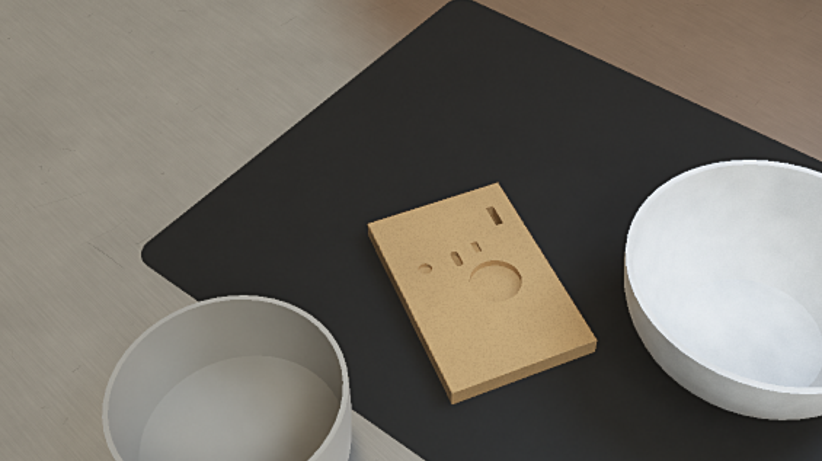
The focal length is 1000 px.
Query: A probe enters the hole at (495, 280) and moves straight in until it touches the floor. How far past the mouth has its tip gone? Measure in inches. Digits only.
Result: 0.2
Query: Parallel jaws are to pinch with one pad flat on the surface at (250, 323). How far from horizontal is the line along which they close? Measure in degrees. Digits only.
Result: 3
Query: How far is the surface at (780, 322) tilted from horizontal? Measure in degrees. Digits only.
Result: 0
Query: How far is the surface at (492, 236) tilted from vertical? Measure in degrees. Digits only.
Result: 90
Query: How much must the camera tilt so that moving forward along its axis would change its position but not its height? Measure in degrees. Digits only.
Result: 49
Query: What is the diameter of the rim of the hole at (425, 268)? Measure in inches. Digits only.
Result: 0.4
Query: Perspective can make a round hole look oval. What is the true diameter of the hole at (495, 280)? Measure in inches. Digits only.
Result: 1.3
